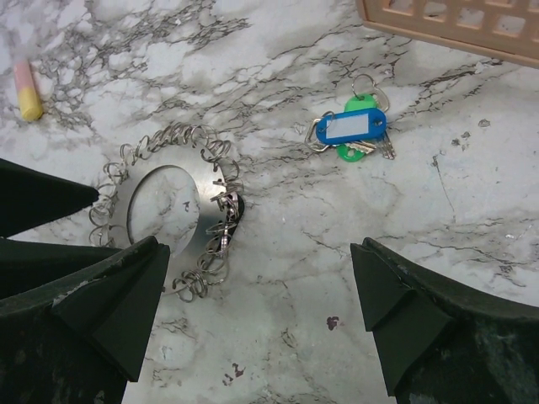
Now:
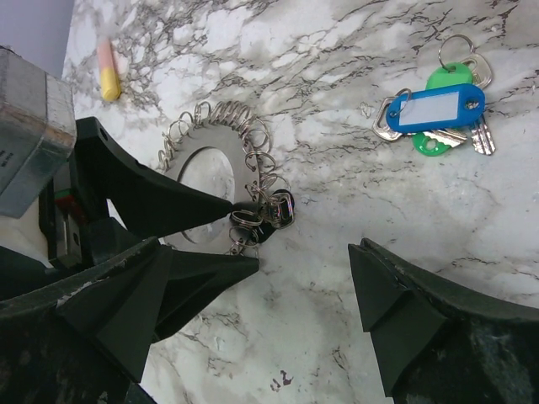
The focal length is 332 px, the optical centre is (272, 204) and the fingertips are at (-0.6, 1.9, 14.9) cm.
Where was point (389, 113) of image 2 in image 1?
[318, 129]
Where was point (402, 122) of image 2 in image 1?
[329, 136]
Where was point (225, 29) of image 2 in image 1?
[166, 59]
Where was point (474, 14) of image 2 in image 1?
[373, 61]
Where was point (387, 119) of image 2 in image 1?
[317, 134]
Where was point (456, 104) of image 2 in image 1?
[366, 122]
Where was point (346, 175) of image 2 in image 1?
[285, 181]
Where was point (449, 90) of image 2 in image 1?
[361, 112]
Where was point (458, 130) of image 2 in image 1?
[369, 142]
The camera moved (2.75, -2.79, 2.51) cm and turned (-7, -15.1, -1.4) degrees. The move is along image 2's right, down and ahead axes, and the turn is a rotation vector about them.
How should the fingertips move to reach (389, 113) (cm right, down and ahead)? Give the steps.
Match in image 1: (318, 129)
Lens distortion: small
Corrected for the turn = (318, 129) rotated by (7, 15.1, 1.4) degrees = (419, 79)
Parallax in y = 79 − 113 = -34 px
Pixels from centre = 79 − 204 = -125 px
Depth = (focal length × move down − pixels from centre × move ahead) / parallax = (332 × (-2.79) − (-125) × 2.51) / (-34) = (-926.28 − (-313.75)) / (-34) = -612.53 / (-34) = 18.0 cm
Right of the camera = (x − centre x) × depth / focal length = (389 − 272) × 18.0 / 332 = 6.3 cm
Down from the camera = (y − centre y) × depth / focal length = (113 − 204) × 18.0 / 332 = -4.9 cm
From the fingertips = (right, down, depth) − fingertips = (6.3, -4.9, 18.0) − (-0.6, 1.9, 14.9) = (6.9, -6.8, 3.1) cm
Between the fingers? no
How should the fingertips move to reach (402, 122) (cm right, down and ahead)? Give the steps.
Match in image 1: (329, 136)
Lens distortion: small
Corrected for the turn = (329, 136) rotated by (7, 15.1, 1.4) degrees = (432, 87)
Parallax in y = 87 − 122 = -35 px
Pixels from centre = 87 − 204 = -117 px
Depth = (focal length × move down − pixels from centre × move ahead) / parallax = (332 × (-2.79) − (-117) × 2.51) / (-35) = (-926.28 − (-293.67)) / (-35) = -632.61 / (-35) = 18.1 cm
Right of the camera = (x − centre x) × depth / focal length = (402 − 272) × 18.1 / 332 = 7.1 cm
Down from the camera = (y − centre y) × depth / focal length = (122 − 204) × 18.1 / 332 = -4.5 cm
From the fingertips = (right, down, depth) − fingertips = (7.1, -4.5, 18.1) − (-0.6, 1.9, 14.9) = (7.7, -6.4, 3.2) cm
Between the fingers? no
